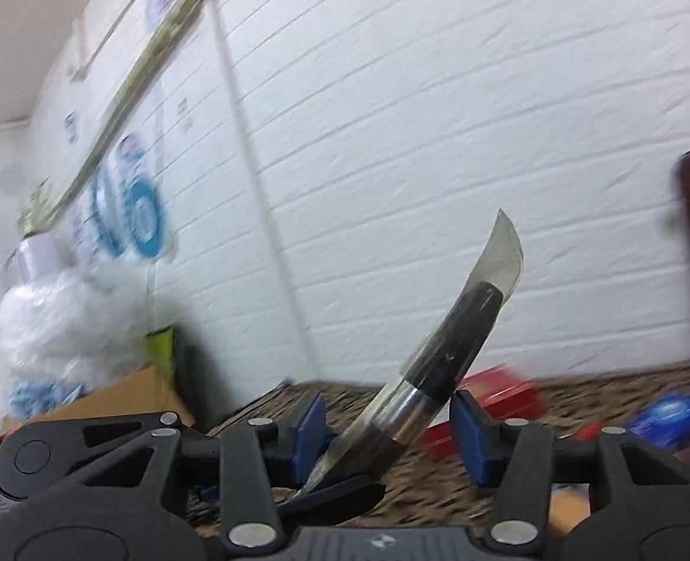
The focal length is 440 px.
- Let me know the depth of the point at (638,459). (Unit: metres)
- Approx. 0.070 metres
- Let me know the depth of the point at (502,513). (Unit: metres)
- Approx. 0.058 metres
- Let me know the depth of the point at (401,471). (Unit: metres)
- Approx. 0.392 metres
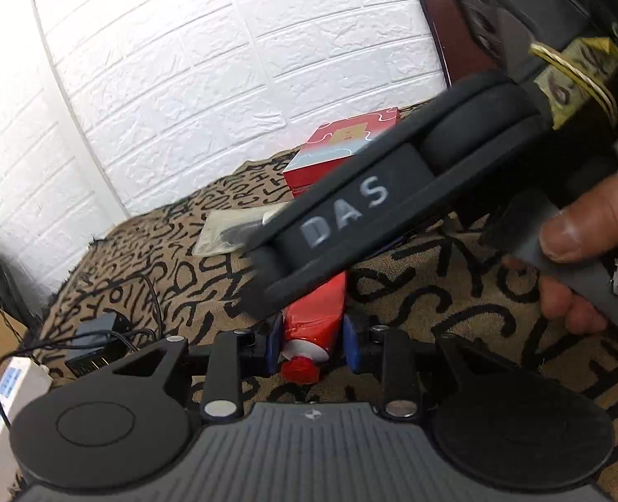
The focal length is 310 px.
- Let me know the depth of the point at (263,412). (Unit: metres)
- Approx. 0.062 metres
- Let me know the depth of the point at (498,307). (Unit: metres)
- Approx. 0.128 metres
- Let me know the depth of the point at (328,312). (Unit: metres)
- Approx. 0.138 metres
